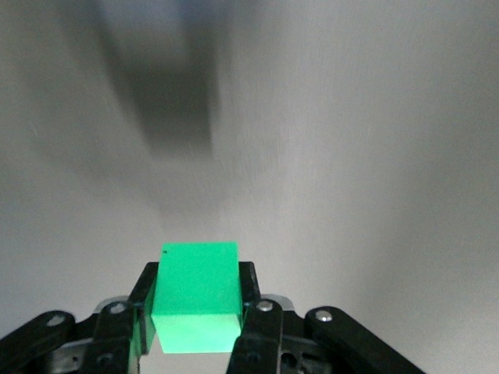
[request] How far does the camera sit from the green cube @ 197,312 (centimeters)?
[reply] That's 12.8 cm.
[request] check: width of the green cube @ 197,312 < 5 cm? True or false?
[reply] true
